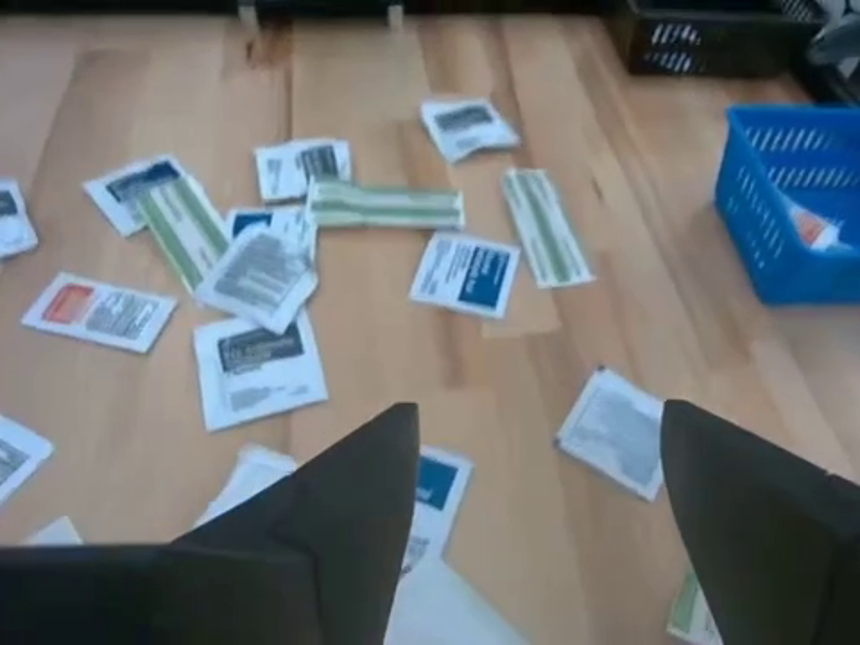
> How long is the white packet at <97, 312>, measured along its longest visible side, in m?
0.064 meters
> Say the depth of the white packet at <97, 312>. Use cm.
27.5 centimeters
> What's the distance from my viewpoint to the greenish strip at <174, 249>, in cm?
29.9 centimeters
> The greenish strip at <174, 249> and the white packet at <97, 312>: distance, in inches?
1.9 inches
